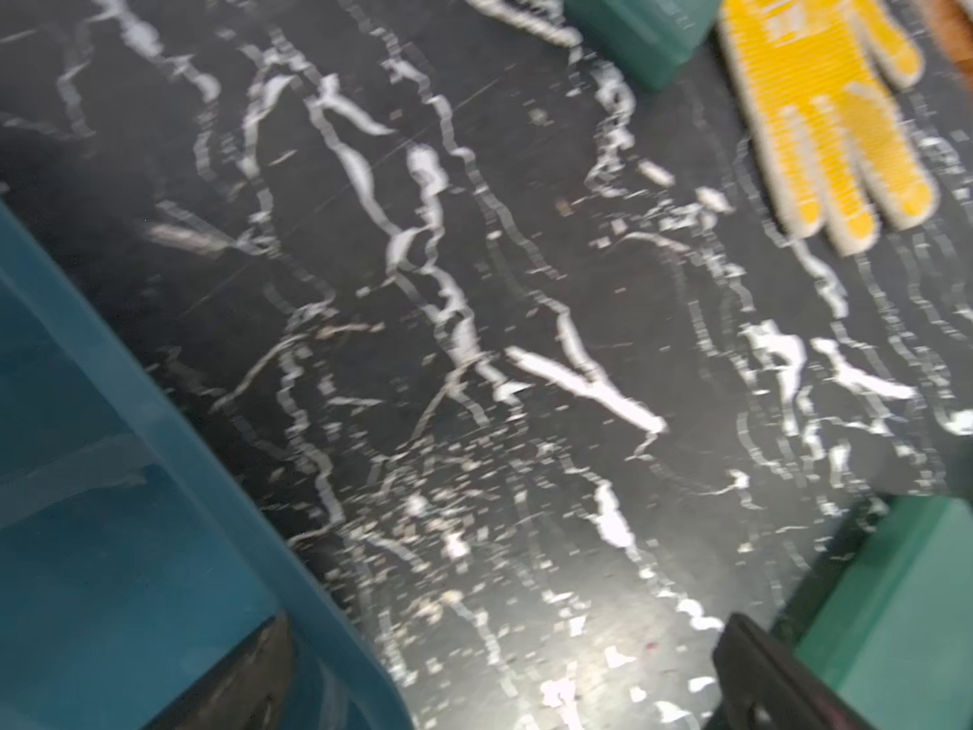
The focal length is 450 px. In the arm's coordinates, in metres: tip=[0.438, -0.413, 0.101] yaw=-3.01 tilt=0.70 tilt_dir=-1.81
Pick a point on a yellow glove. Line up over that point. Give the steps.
Yellow glove: pixel (824, 117)
Where the gripper would land: (450, 564)
Error right in the image ≈ 0.203 m
Error up in the image ≈ 0.215 m
Image right, in the arm's axes = (cos(yaw), sin(yaw)) = (cos(-3.01), sin(-3.01)) = (-0.991, -0.131)
Image up, in the arm's axes = (-sin(yaw), cos(yaw)) = (0.131, -0.991)
Move = error right × image right + error up × image up = 0.203 × (-0.991, -0.131) + 0.215 × (0.131, -0.991) = (-0.173, -0.240) m
Target = tip + move = (0.438, -0.413) + (-0.173, -0.240) = (0.265, -0.653) m
Length of the move = √((-0.173)² + (-0.240)²) = 0.296 m
Already lined up (within 0.02 m)? 0.296 ≥ 0.02, so no
